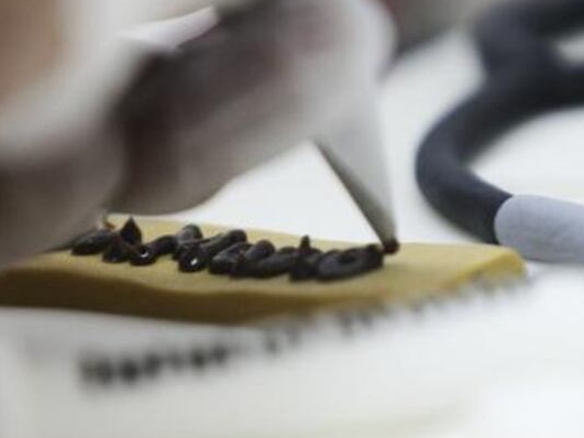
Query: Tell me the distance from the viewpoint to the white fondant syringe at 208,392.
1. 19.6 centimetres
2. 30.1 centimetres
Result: 2.
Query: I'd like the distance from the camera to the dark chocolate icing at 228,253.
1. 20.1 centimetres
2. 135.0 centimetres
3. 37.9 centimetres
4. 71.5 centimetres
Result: 3.
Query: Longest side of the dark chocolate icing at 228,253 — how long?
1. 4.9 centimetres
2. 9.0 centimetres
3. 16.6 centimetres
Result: 1.
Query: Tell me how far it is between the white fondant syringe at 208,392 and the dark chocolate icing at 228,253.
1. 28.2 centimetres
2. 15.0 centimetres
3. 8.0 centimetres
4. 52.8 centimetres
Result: 3.
